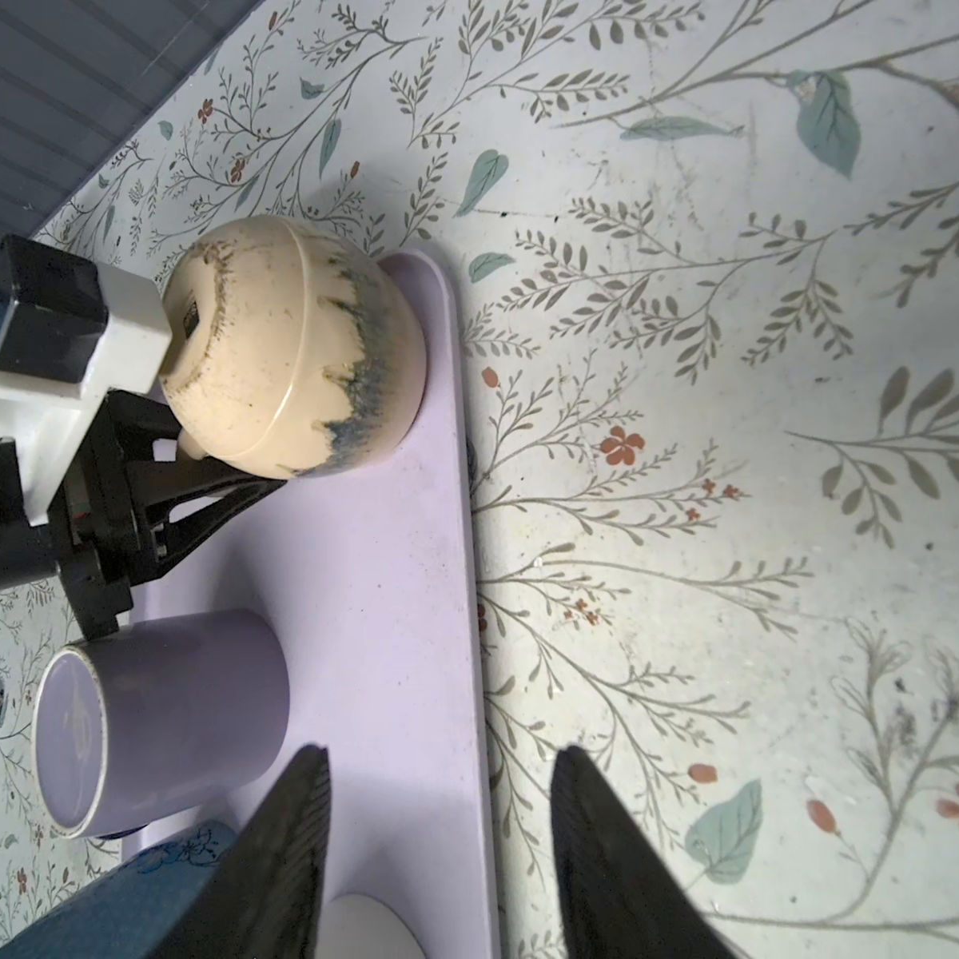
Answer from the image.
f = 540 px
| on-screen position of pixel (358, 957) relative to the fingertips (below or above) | below |
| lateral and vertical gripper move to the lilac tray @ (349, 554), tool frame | 0.043 meters to the left / 0.067 meters down |
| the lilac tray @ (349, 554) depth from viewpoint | 0.265 meters |
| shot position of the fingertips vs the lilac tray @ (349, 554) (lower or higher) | lower |
